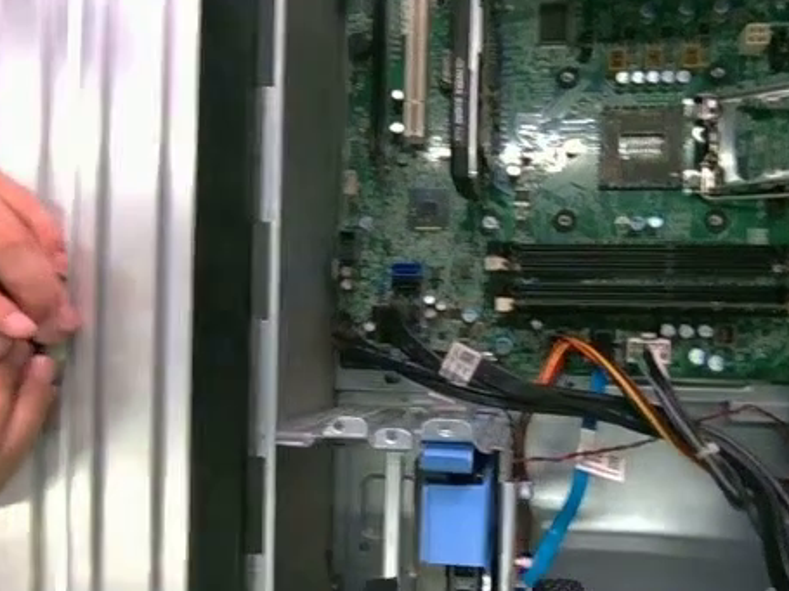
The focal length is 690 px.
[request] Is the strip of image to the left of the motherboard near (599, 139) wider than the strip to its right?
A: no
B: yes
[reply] B: yes
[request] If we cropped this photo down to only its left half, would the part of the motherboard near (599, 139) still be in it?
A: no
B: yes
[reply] A: no
